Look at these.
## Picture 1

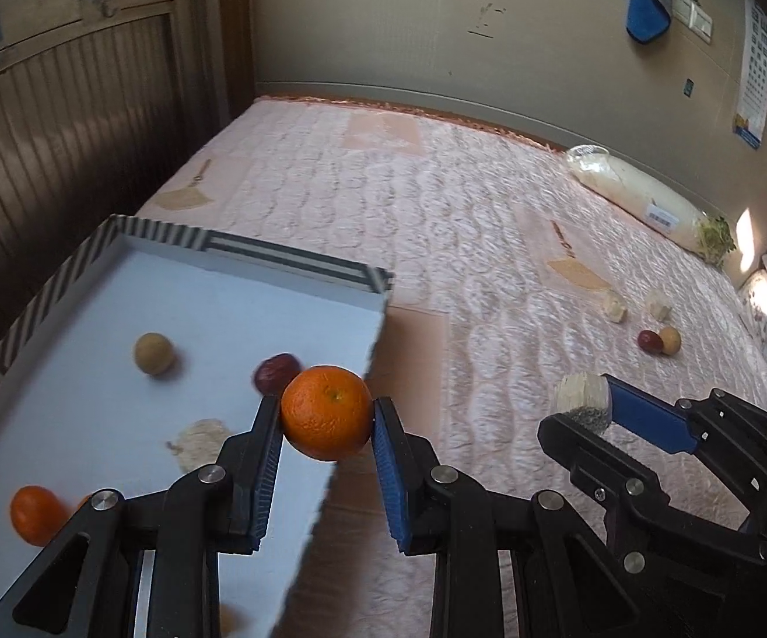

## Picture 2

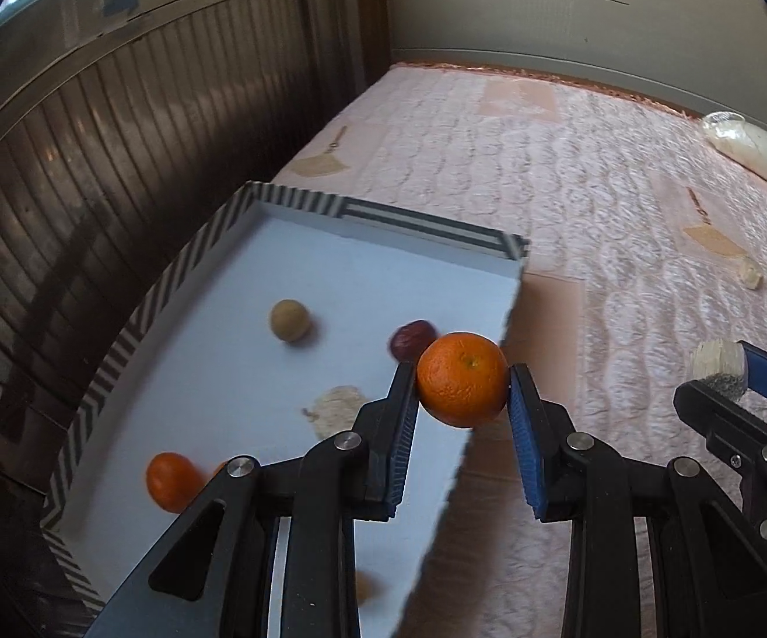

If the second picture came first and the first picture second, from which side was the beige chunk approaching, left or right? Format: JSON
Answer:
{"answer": "right"}
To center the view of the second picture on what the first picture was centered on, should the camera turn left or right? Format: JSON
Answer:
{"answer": "right"}
